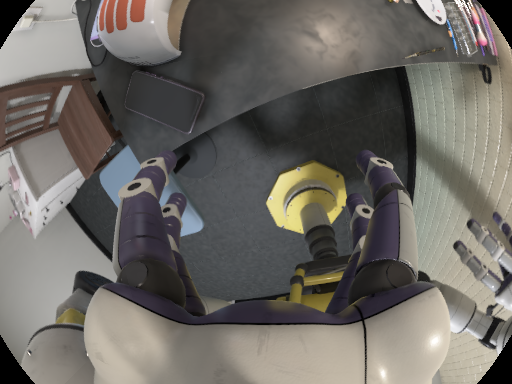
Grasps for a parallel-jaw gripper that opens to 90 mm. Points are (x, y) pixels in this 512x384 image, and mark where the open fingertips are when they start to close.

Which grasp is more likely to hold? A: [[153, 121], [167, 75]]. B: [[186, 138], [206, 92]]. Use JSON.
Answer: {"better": "A", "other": "off_balance"}

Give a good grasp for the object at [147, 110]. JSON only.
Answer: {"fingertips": [[155, 122], [170, 76]]}

